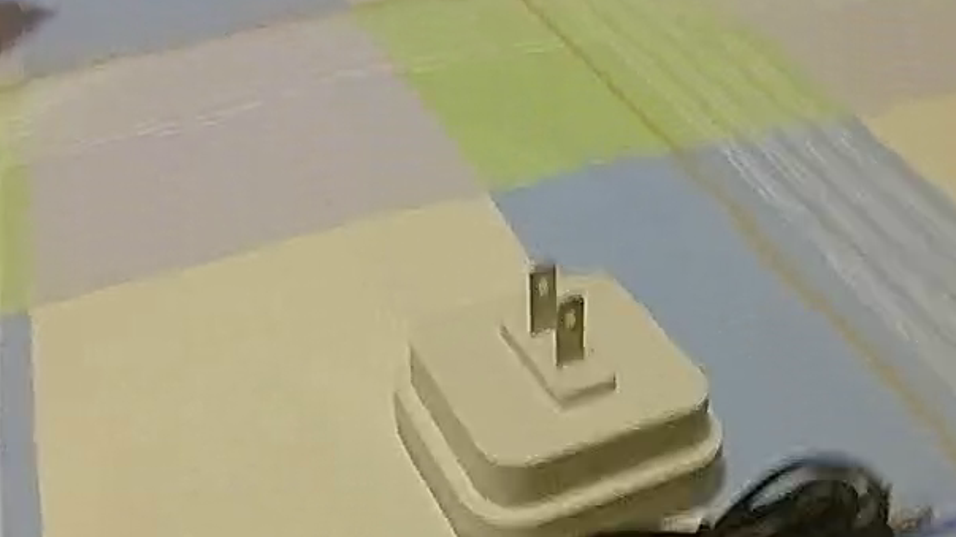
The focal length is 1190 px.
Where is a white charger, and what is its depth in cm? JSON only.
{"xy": [554, 414], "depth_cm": 24.5}
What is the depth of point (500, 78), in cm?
42.5
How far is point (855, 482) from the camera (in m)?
0.25
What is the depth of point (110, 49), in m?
0.47
